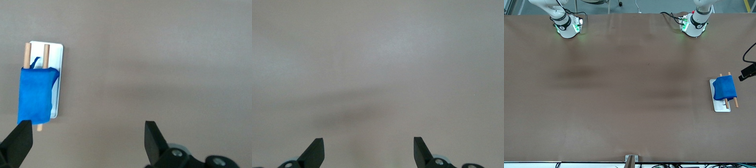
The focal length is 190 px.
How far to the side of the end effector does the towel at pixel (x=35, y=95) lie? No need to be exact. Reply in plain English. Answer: From here, 16 cm to the left.
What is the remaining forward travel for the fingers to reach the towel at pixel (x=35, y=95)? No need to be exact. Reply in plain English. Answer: 33 cm in the pointing direction.
